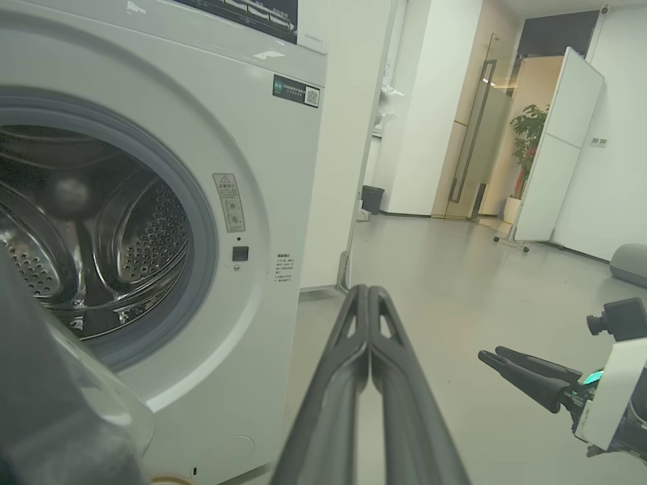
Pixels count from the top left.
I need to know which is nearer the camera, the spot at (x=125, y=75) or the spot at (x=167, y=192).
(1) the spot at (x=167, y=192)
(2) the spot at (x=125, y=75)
(2)

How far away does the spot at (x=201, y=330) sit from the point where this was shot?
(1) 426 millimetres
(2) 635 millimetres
(1)

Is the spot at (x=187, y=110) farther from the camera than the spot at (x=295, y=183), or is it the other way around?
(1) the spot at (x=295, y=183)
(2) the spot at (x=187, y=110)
(1)

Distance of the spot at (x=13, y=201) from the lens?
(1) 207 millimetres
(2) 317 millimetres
(2)

